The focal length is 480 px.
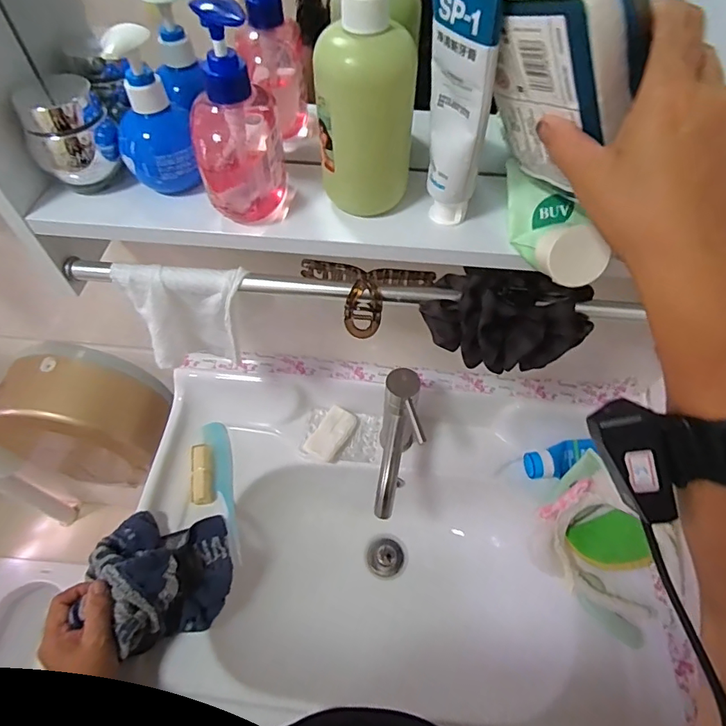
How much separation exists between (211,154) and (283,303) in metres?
0.363

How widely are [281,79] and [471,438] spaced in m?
0.548

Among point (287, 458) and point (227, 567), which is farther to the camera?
point (287, 458)

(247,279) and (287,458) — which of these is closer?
(247,279)

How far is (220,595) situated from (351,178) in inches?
21.71

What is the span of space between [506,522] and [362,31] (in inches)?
26.23

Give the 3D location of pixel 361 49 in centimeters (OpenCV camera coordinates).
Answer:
(-0.1, -20.1, 30.5)

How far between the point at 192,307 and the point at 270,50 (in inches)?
9.67

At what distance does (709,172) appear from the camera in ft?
0.750

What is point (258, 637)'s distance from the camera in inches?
30.91

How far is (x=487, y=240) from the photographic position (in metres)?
0.418

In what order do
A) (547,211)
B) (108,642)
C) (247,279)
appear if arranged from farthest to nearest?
(108,642), (247,279), (547,211)

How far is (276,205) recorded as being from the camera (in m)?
0.399

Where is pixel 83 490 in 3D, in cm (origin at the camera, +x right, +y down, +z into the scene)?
(-89.5, 40.8, 152.4)

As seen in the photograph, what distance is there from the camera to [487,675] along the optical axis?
2.343 feet

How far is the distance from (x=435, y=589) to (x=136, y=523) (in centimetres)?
46.5

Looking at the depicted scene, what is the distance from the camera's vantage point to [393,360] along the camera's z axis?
74.4 cm

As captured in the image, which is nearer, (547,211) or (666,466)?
(666,466)

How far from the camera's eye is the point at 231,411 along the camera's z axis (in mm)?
754

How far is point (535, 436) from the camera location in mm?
716

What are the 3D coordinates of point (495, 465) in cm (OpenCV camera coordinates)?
(20.6, 15.9, 74.0)

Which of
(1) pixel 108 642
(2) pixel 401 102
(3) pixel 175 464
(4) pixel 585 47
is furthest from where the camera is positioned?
(3) pixel 175 464

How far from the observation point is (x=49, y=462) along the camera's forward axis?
154.4 cm
